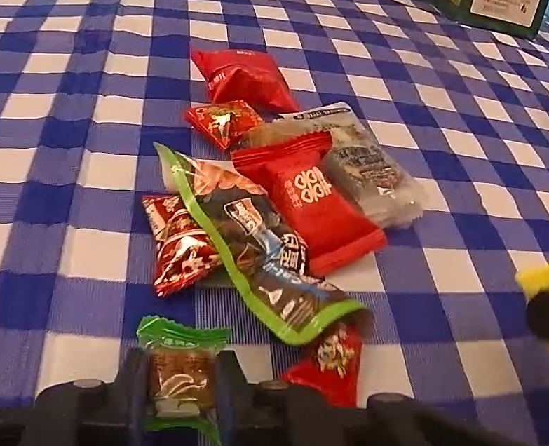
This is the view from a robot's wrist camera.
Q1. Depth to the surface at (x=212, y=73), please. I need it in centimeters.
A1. 28.9

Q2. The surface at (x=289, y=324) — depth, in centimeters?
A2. 18.0

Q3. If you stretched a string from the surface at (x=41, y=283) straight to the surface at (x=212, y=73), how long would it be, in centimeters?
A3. 15.7

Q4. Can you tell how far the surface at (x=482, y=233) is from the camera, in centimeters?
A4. 27.5

